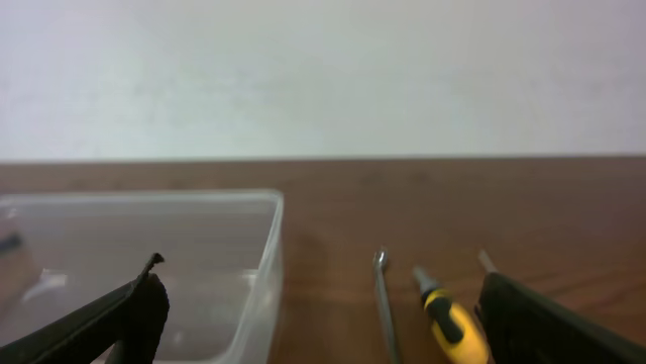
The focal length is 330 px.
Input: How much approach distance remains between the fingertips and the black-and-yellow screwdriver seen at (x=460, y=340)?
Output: That'd be 4.0 in.
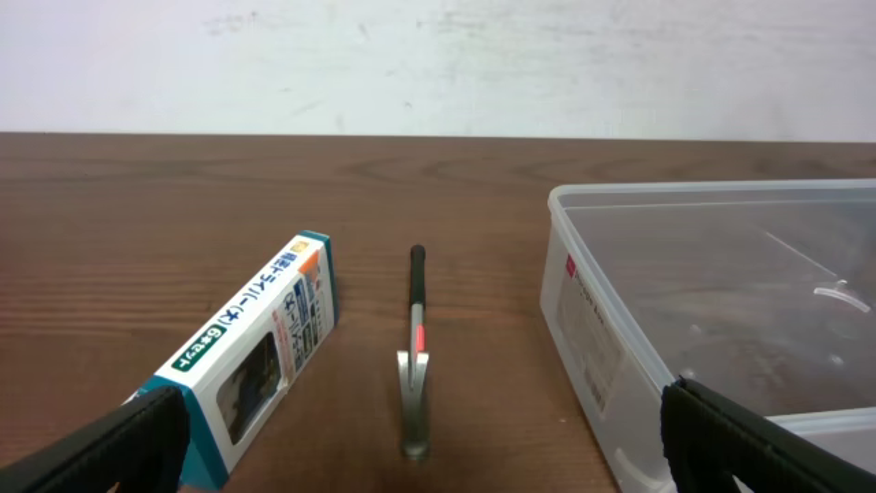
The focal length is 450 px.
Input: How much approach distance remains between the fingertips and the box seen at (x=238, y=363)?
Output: That'd be 3.9 in.
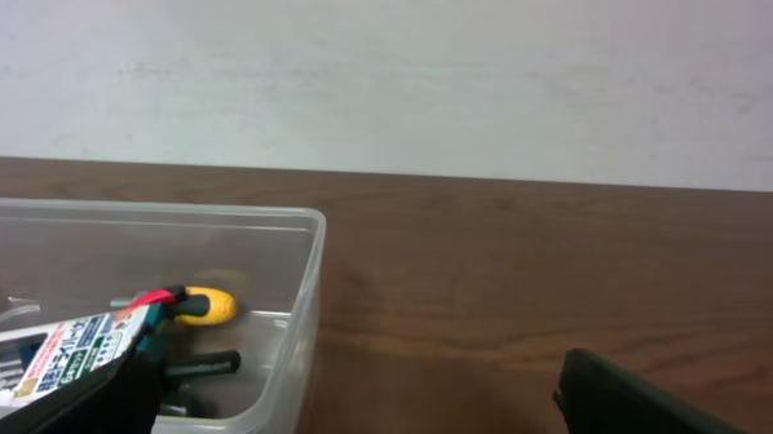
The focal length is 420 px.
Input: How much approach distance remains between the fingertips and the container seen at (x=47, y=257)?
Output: That'd be 9.3 in.
